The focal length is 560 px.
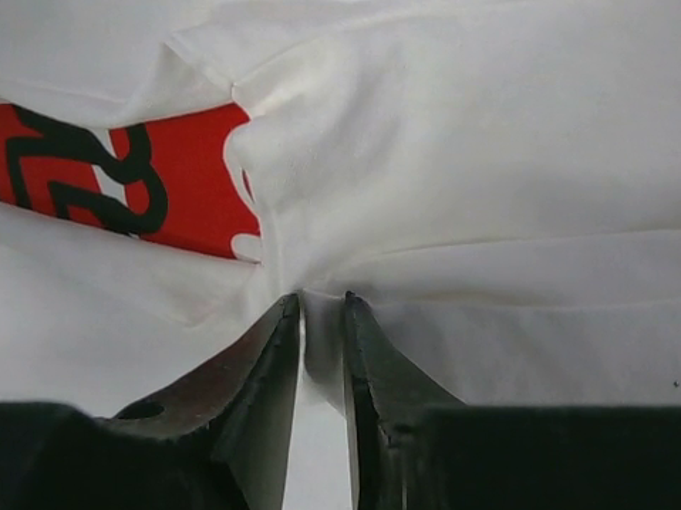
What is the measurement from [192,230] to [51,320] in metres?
0.08

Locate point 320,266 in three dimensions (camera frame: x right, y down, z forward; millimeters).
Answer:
(-5, 3, 146)

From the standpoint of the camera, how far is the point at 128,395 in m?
0.20

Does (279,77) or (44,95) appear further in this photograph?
(44,95)

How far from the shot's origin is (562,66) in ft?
0.36

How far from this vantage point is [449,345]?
0.14m

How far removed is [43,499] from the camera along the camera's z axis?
0.03 meters

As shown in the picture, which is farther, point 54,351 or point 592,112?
point 54,351

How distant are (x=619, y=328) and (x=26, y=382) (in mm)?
225

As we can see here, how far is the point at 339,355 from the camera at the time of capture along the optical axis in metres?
0.15

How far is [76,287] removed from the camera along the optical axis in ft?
0.64

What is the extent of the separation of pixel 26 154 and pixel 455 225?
5.80 inches

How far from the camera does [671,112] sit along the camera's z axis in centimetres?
10.5

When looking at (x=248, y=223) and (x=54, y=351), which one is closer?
(x=248, y=223)

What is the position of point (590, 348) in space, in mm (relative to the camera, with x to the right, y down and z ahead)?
(57, 21, 128)

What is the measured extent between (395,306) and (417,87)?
54mm

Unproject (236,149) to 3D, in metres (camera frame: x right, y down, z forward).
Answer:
(-0.025, -0.026, 0.136)

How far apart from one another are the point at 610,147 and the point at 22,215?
0.18 metres

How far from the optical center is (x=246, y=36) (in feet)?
0.42

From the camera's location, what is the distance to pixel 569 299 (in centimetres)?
12.6

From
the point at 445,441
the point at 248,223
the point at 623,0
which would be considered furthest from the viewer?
the point at 248,223

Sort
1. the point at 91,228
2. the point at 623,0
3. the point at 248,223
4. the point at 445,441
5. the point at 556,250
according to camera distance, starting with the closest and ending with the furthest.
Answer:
the point at 445,441, the point at 623,0, the point at 556,250, the point at 248,223, the point at 91,228

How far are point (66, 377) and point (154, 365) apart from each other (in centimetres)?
5.1
